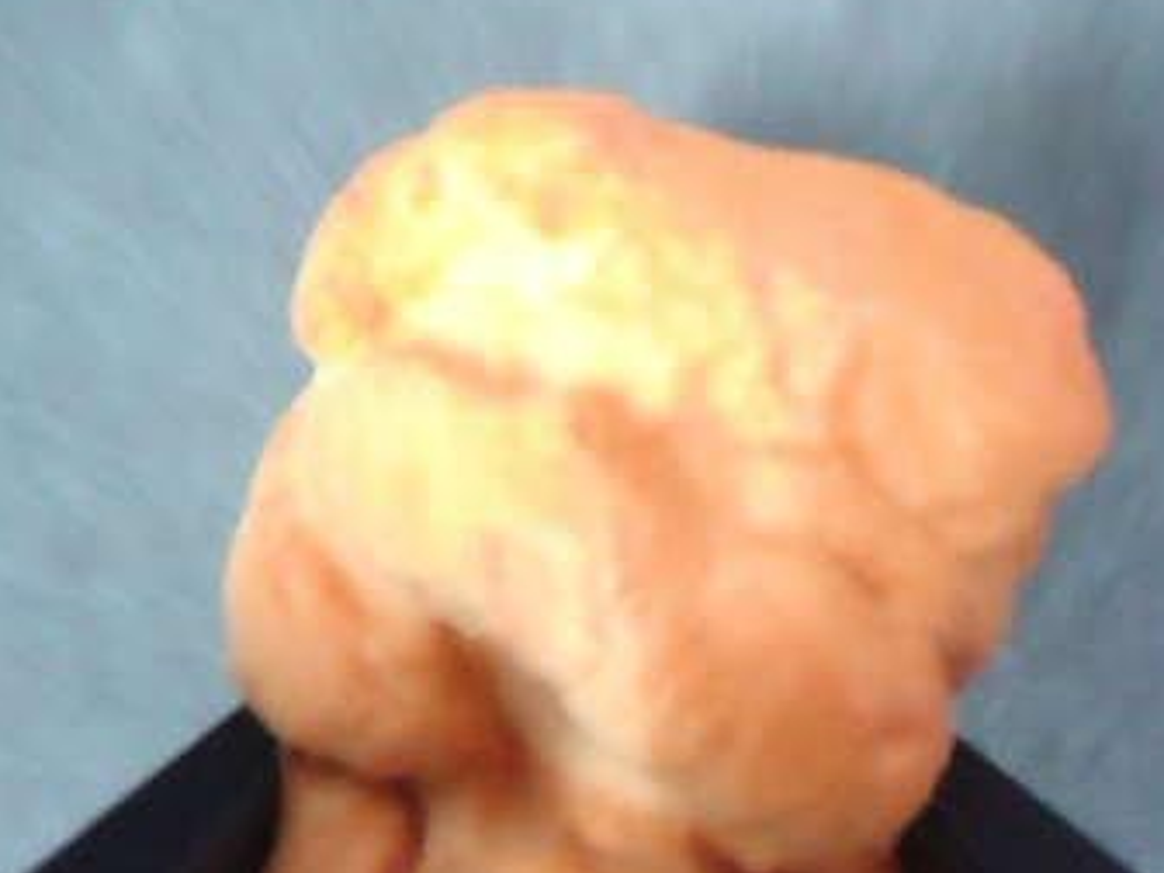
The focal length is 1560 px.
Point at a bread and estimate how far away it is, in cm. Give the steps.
Position in the image: (666, 469)
Edge pixels: (227, 583), (944, 758)
Apparent span = √((944 − 227)² + (758 − 583)²) = 738 px
True span ≈ 4.4 cm
Distance from the camera = focal length × true span ÷ apparent span = 1560 × 4.4 ÷ 738 = 9.3 cm
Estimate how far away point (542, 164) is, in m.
0.098
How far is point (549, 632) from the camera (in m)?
0.083
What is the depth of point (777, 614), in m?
0.083
